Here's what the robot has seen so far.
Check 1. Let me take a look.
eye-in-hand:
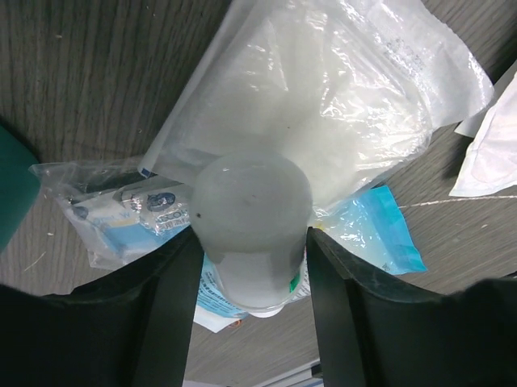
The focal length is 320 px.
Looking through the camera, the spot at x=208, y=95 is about 115 mm away.
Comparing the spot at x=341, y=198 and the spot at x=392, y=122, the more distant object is the spot at x=341, y=198.
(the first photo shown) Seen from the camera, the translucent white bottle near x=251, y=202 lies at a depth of 113 mm.
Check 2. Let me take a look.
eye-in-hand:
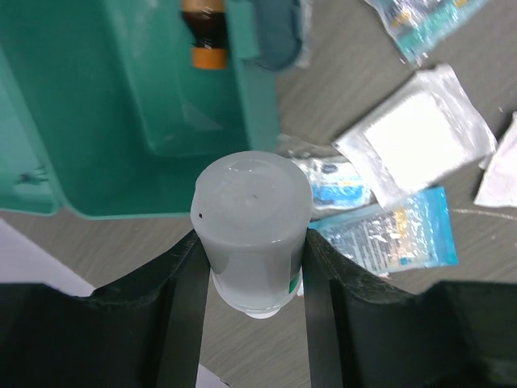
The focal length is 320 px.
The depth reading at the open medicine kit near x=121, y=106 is 307 mm.
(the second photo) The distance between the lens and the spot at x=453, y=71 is 259 mm.
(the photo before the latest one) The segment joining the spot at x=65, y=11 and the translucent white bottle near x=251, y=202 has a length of 86 mm.
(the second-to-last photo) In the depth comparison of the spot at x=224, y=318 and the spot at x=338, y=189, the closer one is the spot at x=338, y=189.
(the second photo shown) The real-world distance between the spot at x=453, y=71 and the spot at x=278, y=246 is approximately 244 mm.
